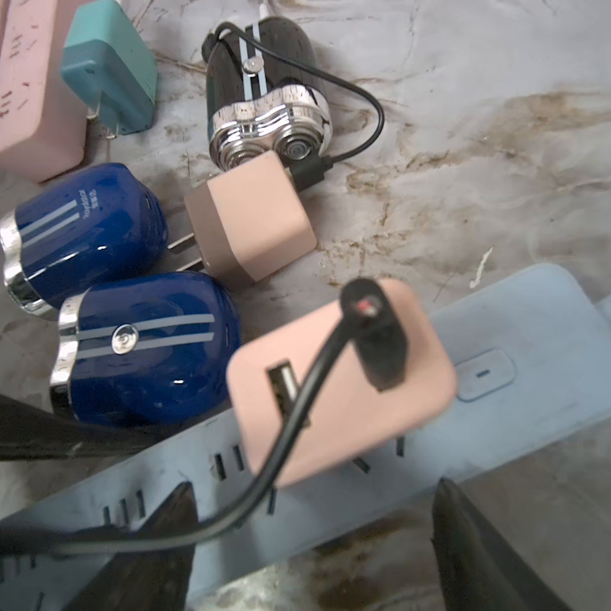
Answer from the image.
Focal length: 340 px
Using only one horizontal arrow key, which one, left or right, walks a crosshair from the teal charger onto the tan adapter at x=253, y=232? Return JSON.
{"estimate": "right"}
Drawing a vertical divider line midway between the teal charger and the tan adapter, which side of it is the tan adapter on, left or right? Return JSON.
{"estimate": "right"}
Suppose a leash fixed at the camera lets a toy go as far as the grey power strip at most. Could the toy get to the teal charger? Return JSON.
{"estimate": "no"}
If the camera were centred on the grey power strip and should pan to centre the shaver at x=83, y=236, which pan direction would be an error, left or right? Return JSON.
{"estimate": "right"}
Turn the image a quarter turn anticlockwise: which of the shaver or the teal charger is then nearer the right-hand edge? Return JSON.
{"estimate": "the shaver"}
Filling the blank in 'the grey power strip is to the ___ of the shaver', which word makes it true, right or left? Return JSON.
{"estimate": "right"}
